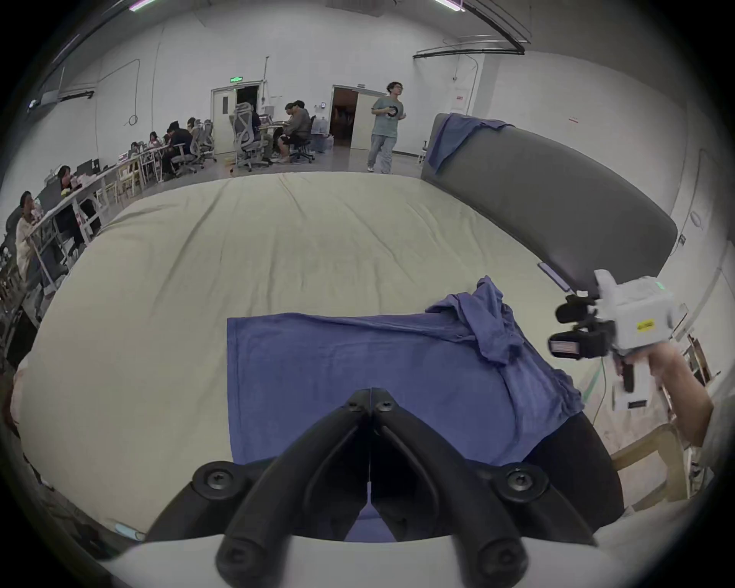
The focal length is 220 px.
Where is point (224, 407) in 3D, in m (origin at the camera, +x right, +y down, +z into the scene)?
(-0.191, 0.150, 0.224)

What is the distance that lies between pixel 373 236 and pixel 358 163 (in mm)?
4397

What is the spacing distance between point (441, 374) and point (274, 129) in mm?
4593

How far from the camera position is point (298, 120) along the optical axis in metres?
2.94

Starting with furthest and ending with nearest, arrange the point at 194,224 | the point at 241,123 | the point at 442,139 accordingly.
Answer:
the point at 241,123, the point at 442,139, the point at 194,224

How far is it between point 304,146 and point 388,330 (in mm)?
4479

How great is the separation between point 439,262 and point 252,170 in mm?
3745

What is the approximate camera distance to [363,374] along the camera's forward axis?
0.30 m

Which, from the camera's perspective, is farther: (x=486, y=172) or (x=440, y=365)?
(x=486, y=172)

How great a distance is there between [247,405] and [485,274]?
0.63 m

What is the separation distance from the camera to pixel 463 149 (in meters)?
0.96

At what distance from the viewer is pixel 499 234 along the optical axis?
2.729 ft

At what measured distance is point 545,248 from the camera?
70.4cm

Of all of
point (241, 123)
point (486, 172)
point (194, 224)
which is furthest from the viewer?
point (241, 123)

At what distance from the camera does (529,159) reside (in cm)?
65.2

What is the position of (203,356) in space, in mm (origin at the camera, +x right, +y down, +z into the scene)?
(-257, 96, 269)

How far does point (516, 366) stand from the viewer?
0.33 m

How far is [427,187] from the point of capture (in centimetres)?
120.7

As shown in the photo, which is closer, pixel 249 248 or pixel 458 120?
pixel 249 248

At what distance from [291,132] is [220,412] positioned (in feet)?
14.03

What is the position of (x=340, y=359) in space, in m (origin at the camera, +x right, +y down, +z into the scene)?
(-0.040, 0.095, 0.312)

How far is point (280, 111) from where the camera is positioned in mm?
4269

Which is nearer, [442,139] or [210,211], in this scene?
[210,211]
